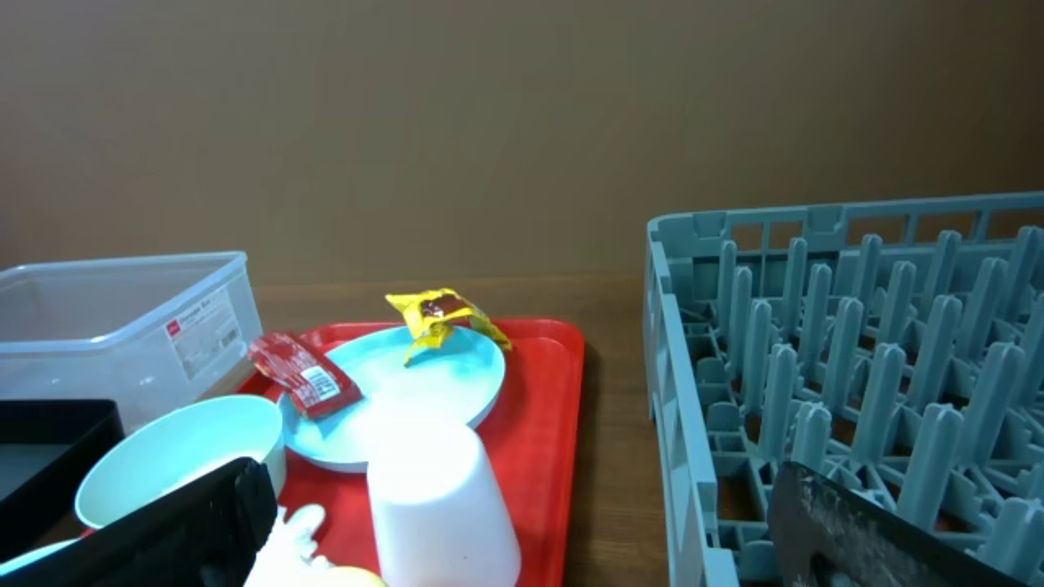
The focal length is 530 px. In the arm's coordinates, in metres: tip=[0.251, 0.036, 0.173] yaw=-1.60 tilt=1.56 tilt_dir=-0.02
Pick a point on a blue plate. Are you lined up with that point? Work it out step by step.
Blue plate: pixel (444, 388)
Spot straight below the gripper: below the image
Offset right in the image ≈ -0.085 m
Offset up in the image ≈ 0.293 m
Image right, in the arm's axes = (cos(yaw), sin(yaw)) = (cos(-1.60), sin(-1.60)) = (-0.029, -1.000)
Image up, in the arm's axes = (-sin(yaw), cos(yaw)) = (1.000, -0.029)
Move = offset right · image right + offset up · image up = -0.085 · (-0.029, -1.000) + 0.293 · (1.000, -0.029) = (0.295, 0.077) m
Goal = tip + move = (0.251, 0.036) + (0.295, 0.077) = (0.546, 0.113) m
Distance to move = √(0.295² + 0.077²) = 0.305 m
Lined up (within 0.02 m)? 0.305 ≥ 0.02, so no
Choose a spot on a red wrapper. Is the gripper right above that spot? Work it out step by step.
Red wrapper: pixel (287, 359)
Spot straight below the gripper: below the image
Offset right in the image ≈ -0.208 m
Offset up in the image ≈ 0.293 m
Image right, in the arm's axes = (cos(yaw), sin(yaw)) = (cos(-1.60), sin(-1.60)) = (-0.029, -1.000)
Image up, in the arm's axes = (-sin(yaw), cos(yaw)) = (1.000, -0.029)
Move = offset right · image right + offset up · image up = -0.208 · (-0.029, -1.000) + 0.293 · (1.000, -0.029) = (0.299, 0.200) m
Goal = tip + move = (0.251, 0.036) + (0.299, 0.200) = (0.550, 0.236) m
Distance to move = √(0.299² + 0.200²) = 0.360 m
Lined up (within 0.02 m)? 0.360 ≥ 0.02, so no
